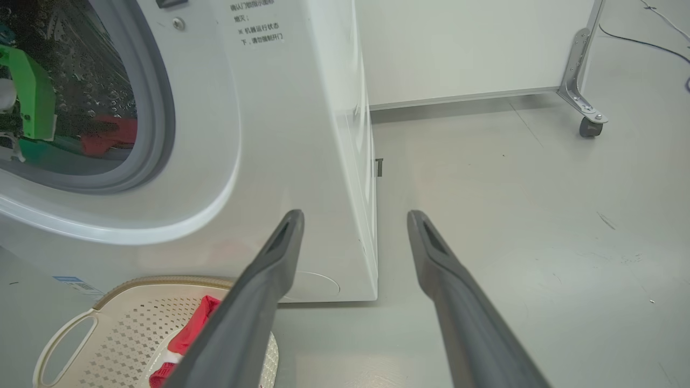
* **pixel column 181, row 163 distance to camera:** 27.8cm
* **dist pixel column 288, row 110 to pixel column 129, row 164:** 20.0cm
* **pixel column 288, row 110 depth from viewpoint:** 21.4cm
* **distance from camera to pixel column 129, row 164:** 28.0cm
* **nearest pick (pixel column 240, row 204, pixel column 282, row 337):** pixel column 240, row 204
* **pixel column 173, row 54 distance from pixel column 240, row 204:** 14.6cm
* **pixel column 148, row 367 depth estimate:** 43.7cm
